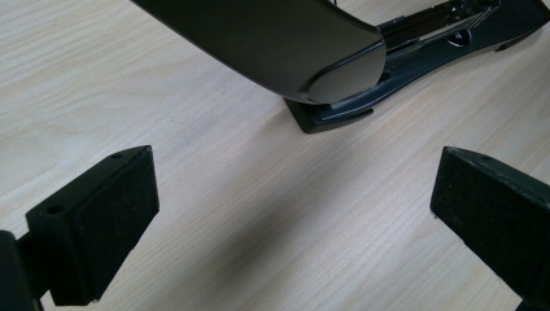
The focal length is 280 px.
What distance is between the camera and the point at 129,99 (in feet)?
0.573

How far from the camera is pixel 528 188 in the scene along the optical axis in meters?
0.067

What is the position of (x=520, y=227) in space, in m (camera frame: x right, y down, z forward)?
(0.058, 0.017, 0.066)

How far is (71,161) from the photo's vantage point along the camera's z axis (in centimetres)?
15.9

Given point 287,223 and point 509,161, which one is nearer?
point 287,223

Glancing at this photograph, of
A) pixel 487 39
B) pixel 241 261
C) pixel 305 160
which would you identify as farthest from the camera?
pixel 487 39

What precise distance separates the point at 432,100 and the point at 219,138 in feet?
0.508

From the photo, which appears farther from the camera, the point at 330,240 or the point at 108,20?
the point at 108,20

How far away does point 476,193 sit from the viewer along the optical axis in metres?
0.078

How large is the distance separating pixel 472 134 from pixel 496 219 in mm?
157

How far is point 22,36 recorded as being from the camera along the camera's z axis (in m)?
0.178

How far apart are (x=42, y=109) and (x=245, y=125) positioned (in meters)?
0.121

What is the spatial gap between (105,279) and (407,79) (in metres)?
0.197

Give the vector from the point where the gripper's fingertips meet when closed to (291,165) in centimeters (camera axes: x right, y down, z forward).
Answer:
(0.0, -0.2, 6.2)

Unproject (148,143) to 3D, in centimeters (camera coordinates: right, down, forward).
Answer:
(-7.6, -0.8, 16.8)

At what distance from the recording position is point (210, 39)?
0.074 meters

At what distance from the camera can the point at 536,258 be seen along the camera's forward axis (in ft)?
0.208

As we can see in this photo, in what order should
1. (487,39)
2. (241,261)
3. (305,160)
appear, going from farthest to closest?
(487,39)
(305,160)
(241,261)

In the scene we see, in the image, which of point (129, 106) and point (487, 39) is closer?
point (129, 106)

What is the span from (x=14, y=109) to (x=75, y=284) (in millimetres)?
161

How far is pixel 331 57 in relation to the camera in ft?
0.328

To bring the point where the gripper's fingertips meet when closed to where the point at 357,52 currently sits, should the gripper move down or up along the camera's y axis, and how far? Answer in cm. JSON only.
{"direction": "up", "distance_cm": 4.5}

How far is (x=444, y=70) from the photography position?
214 millimetres

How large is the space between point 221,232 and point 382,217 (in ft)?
0.320

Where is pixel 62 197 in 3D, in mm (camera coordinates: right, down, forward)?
(-47, 9, 62)

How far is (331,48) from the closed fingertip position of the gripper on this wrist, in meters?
0.048

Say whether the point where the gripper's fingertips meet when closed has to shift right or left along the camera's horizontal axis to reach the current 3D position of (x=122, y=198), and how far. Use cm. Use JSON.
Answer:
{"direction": "left", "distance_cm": 4.9}
